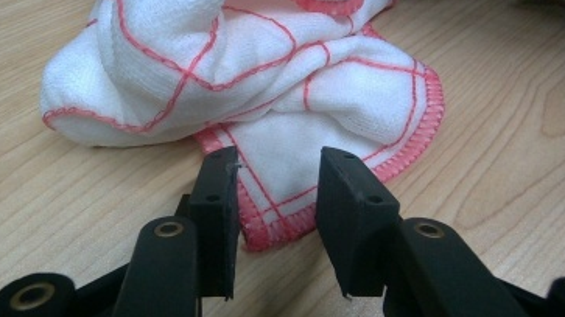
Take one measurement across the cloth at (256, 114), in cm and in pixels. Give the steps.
Physical span ~ 12.7 cm
Edge pixels: (42, 114), (441, 114)
Span in the image = 441 - 42 = 399 px
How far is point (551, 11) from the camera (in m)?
0.164
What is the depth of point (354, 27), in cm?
12.7
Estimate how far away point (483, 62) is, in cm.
14.6
